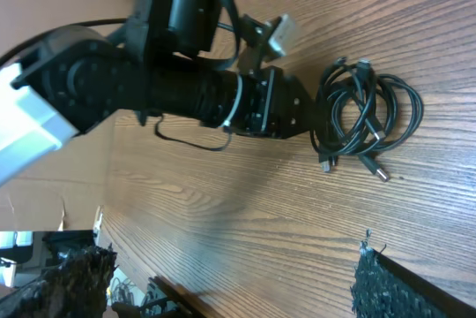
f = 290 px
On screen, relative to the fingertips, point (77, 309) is lower.
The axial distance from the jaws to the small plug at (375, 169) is 20.7 centimeters.
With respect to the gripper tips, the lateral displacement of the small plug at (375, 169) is 15.0 centimeters to the right.
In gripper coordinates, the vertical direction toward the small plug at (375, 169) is down.
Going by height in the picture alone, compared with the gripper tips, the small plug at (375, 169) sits higher.
